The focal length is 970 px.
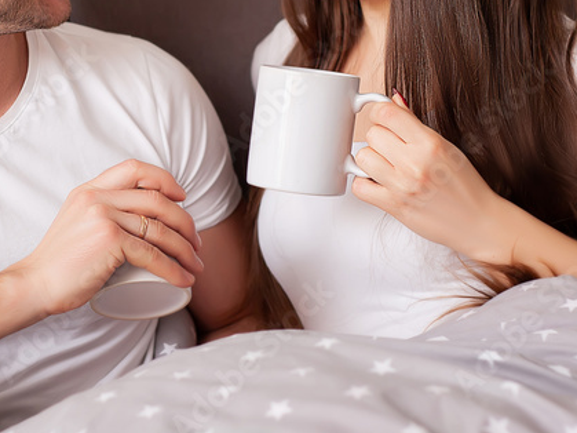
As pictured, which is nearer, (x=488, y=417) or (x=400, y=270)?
(x=488, y=417)

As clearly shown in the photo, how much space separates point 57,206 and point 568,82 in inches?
24.8

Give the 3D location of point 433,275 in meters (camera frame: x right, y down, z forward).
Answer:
(0.17, 0.07, 1.21)

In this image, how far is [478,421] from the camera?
839 millimetres

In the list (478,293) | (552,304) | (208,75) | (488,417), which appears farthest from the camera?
(208,75)

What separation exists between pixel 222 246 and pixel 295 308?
0.13 m

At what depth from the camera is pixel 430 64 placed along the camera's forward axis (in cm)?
120

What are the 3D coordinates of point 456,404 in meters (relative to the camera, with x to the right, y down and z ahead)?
(0.14, 0.15, 0.85)

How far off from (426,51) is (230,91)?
0.36 m

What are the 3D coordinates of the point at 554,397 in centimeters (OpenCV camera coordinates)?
(22, 15, 87)

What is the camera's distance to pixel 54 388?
1.20 m

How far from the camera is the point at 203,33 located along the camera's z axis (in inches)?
55.8

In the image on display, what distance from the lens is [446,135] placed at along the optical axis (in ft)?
4.02

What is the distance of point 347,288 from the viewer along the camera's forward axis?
1.26m

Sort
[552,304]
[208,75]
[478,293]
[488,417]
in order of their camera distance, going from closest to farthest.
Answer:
[488,417]
[552,304]
[478,293]
[208,75]

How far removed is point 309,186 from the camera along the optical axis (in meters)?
1.02

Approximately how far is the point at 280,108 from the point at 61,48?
17.3 inches

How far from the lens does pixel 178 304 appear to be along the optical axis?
1081 mm

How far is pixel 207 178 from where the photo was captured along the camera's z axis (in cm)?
132

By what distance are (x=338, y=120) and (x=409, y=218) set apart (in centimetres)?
15

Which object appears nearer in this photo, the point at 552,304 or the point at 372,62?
the point at 552,304

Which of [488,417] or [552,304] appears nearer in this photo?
[488,417]

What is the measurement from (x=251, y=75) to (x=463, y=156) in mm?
457
